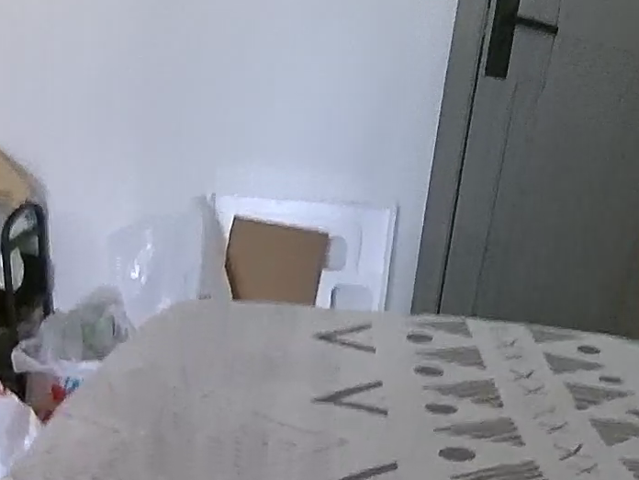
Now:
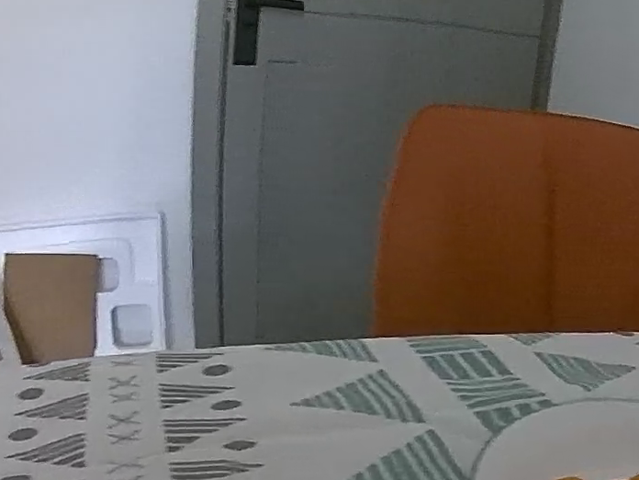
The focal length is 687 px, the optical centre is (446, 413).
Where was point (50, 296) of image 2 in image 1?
[275, 265]
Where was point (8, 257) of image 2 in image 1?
[237, 220]
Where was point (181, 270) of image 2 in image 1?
[406, 262]
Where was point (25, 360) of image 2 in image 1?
hidden
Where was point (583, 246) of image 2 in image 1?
out of view
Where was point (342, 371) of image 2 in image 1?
out of view
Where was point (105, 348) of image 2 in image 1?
hidden
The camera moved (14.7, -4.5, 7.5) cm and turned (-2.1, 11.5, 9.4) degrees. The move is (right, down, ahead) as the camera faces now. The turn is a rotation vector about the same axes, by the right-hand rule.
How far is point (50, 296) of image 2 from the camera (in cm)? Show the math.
Match in image 1: (275, 265)
Lens distortion: too large to triangulate
Depth ≈ 143.3 cm
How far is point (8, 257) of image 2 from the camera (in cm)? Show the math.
Match in image 1: (237, 220)
Lens distortion: too large to triangulate
Depth ≈ 135.9 cm
